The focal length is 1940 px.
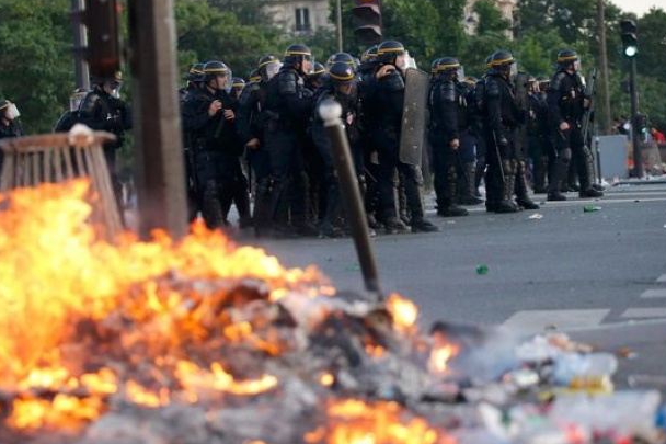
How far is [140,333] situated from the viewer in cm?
797

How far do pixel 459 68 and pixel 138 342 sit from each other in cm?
2011

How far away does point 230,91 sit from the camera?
2232cm

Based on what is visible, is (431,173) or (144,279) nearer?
(144,279)

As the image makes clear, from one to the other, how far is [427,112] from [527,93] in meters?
3.37

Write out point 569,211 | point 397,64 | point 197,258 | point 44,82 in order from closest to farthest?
1. point 197,258
2. point 397,64
3. point 569,211
4. point 44,82

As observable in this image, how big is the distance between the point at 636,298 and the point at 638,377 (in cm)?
390

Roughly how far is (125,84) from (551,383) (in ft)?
207

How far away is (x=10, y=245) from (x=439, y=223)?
610 inches

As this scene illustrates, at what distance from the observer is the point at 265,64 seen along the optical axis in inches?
885

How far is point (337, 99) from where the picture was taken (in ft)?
68.1

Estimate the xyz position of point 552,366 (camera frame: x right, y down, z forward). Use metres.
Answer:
(1.00, 0.66, 8.86)

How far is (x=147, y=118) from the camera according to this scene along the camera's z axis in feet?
30.7

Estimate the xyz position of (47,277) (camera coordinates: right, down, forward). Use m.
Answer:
(-1.28, 0.25, 8.70)

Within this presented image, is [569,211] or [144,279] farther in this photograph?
[569,211]

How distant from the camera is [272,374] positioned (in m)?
7.76

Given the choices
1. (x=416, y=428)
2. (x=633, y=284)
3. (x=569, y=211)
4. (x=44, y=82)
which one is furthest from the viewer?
(x=44, y=82)

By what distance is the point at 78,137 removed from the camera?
33.5 ft

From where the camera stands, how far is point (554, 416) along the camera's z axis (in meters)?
7.45

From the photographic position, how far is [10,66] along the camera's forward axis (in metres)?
66.3

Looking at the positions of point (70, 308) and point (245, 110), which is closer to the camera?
point (70, 308)

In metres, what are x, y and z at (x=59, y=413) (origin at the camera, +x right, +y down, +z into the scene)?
(-1.07, 0.75, 7.60)

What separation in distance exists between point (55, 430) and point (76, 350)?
2.24 ft
